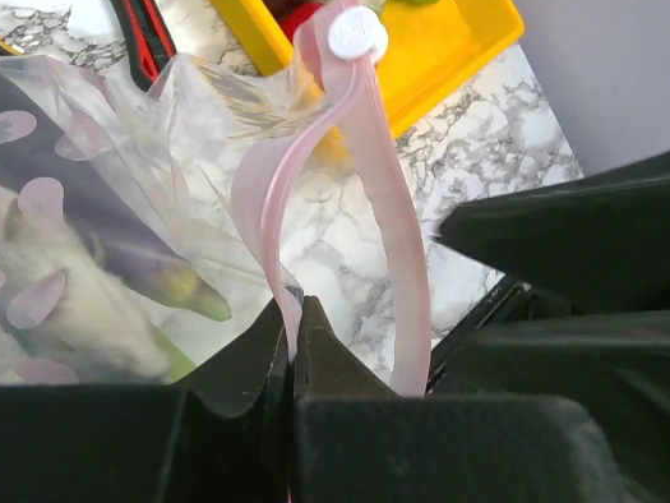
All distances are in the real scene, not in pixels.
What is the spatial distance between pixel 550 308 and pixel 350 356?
22.23 inches

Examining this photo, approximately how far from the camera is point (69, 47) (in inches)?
14.62

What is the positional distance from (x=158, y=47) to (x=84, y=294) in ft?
0.862

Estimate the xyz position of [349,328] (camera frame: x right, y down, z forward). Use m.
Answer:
(0.013, 0.072, 0.470)

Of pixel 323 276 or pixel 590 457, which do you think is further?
pixel 323 276

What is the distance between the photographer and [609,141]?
76.3 cm

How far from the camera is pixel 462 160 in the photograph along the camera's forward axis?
2.014ft

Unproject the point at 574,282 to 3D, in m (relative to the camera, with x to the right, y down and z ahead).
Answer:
(0.078, 0.010, 0.164)

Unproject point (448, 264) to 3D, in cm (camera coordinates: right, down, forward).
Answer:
(12.6, 1.5, 56.4)

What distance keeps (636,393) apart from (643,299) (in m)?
0.067

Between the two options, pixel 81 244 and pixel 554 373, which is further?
pixel 81 244

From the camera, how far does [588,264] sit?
0.159 metres

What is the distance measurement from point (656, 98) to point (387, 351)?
1.774ft

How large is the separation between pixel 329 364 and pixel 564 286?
107 millimetres

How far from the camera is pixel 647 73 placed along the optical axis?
0.688 meters

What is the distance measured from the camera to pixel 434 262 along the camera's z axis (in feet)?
1.810

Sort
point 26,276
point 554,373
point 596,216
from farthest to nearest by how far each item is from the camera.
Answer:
1. point 26,276
2. point 596,216
3. point 554,373

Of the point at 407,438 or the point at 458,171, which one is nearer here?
the point at 407,438

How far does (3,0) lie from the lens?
0.351 m

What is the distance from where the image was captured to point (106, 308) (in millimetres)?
209

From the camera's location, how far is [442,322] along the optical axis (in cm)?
54.1

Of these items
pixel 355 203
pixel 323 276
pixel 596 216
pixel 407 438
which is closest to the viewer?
pixel 407 438

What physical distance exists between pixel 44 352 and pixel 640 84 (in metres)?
0.787
